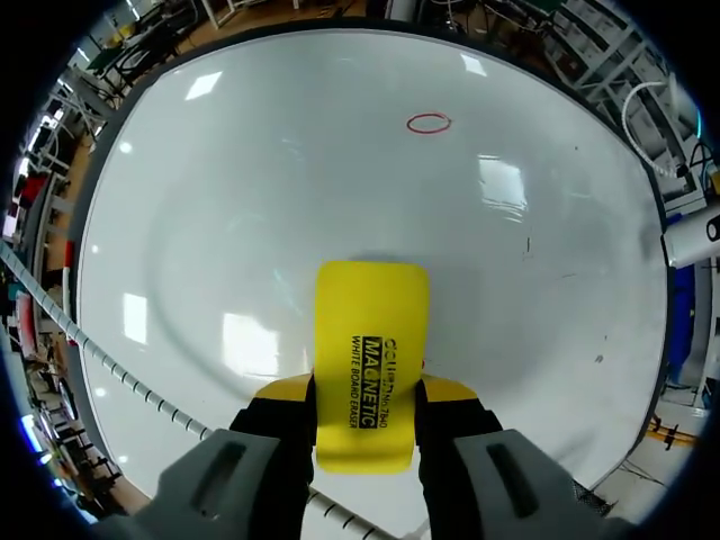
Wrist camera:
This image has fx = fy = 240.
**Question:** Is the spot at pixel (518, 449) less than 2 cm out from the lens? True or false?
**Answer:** False.

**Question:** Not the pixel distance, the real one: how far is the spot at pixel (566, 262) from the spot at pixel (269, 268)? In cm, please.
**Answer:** 20.7

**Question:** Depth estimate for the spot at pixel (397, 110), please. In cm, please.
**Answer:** 13.9

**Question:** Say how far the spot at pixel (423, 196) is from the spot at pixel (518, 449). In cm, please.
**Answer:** 13.3

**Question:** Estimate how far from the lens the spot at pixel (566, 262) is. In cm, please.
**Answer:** 13.2

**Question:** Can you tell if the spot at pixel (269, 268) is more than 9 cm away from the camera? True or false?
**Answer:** True.

